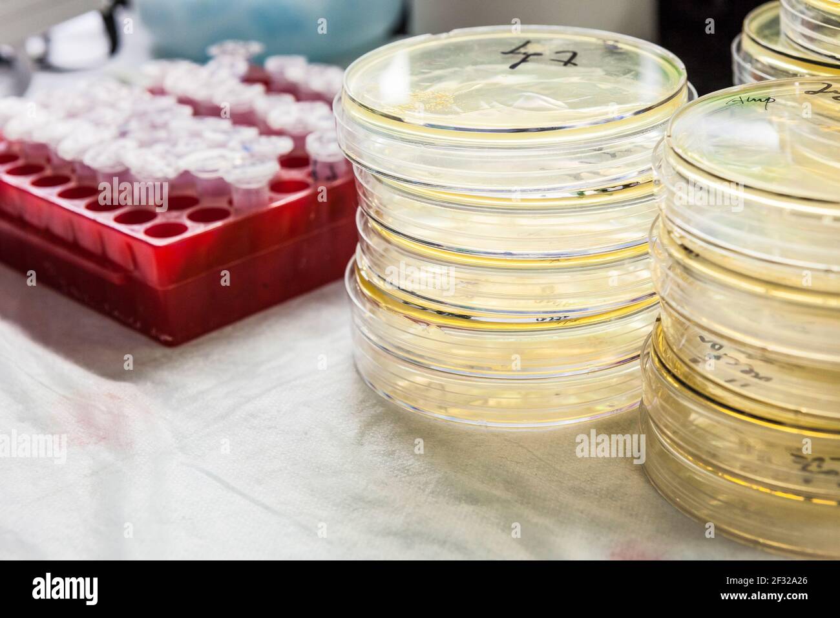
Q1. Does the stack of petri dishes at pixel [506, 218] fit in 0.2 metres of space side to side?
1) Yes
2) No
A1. 1

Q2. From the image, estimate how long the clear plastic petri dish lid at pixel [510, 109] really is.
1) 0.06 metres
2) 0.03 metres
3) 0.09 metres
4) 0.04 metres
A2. 3

